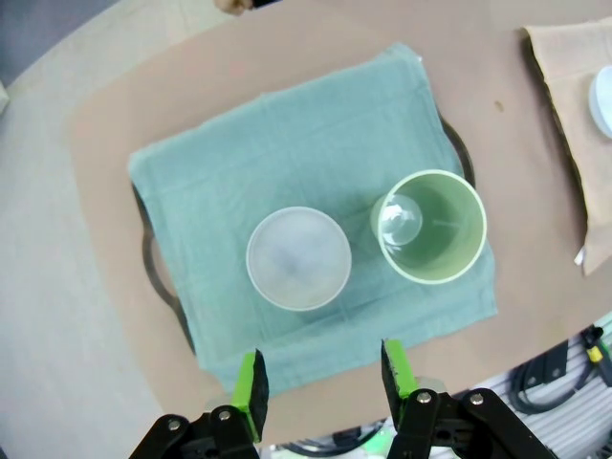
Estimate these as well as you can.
I need to know which of pixel column 564, row 354 and pixel column 497, row 48 is farther from the camera. Answer: In terms of distance to the camera, between pixel column 564, row 354 and pixel column 497, row 48 the larger belongs to pixel column 564, row 354.
How far away from the viewer does pixel column 229, row 322 sit? Answer: The depth of pixel column 229, row 322 is 42.8 cm.
how far is pixel column 315, row 215 from pixel column 497, row 48 in real life Answer: The distance from pixel column 497, row 48 to pixel column 315, row 215 is 37.8 cm.
Say how far pixel column 218, row 364 is from pixel column 15, row 205. Answer: The real-world distance between pixel column 218, row 364 and pixel column 15, row 205 is approximately 120.6 cm.
Of pixel column 361, row 148 and pixel column 15, row 205, which one is farther from the camera? Answer: When pixel column 15, row 205 and pixel column 361, row 148 are compared by camera distance, the farther is pixel column 15, row 205.
Please tell me the depth of pixel column 315, row 215 as seen from the camera. Answer: Pixel column 315, row 215 lies at roughly 39.1 cm from the camera.
Camera distance of pixel column 218, row 364? Answer: The camera sees pixel column 218, row 364 at a depth of 43.3 cm.
